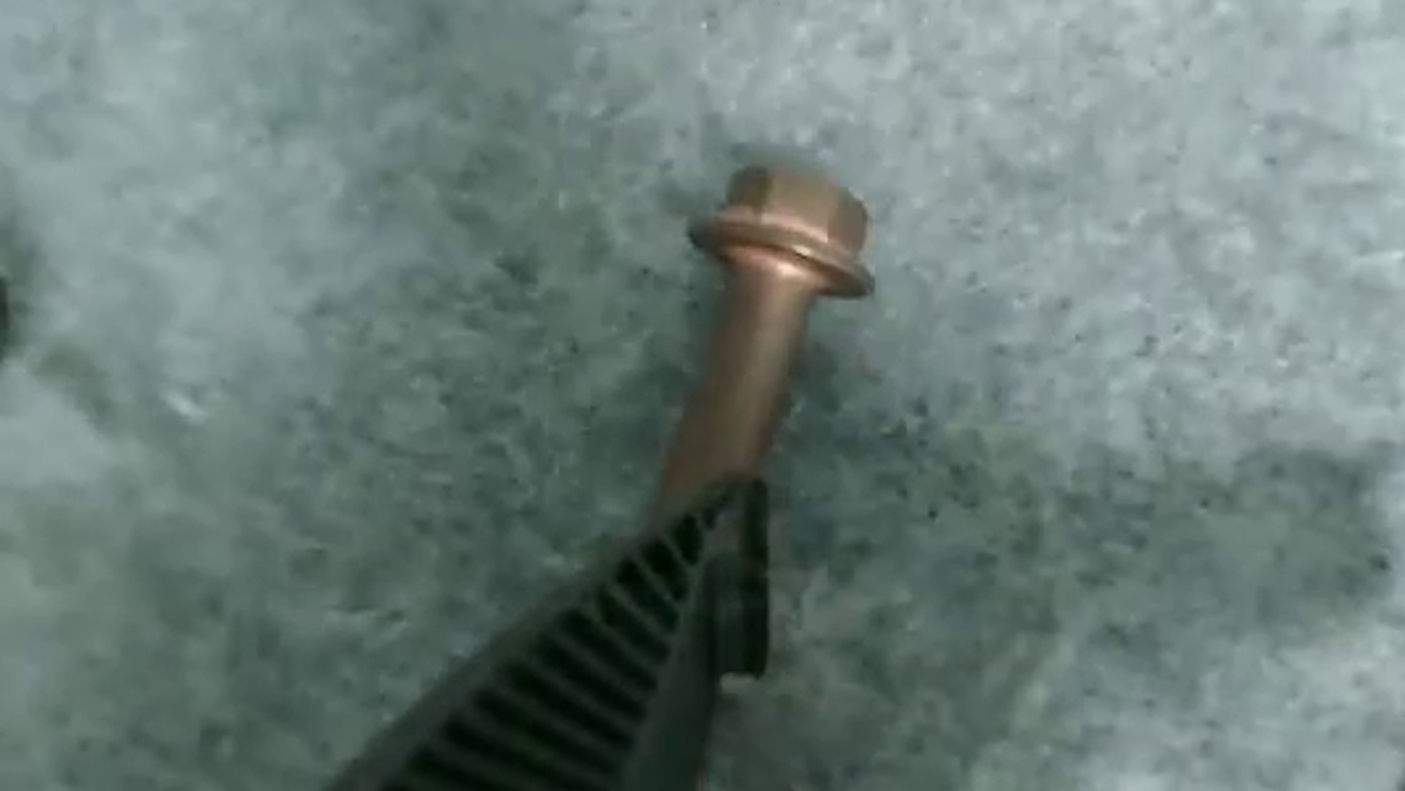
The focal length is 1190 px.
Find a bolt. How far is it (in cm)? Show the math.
Position in the image: (755, 351)
Endpoints: (753, 479), (792, 168)
Size in the image = √((792 - 753)² + (479 - 168)²) = 313 px
Real size ≈ 3.4 cm
Distance = focal length · real size / size in the image = 1190 · 3.4 / 313 = 12.9 cm
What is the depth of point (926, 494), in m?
0.128
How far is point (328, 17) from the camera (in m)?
0.146
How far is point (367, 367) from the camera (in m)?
0.133
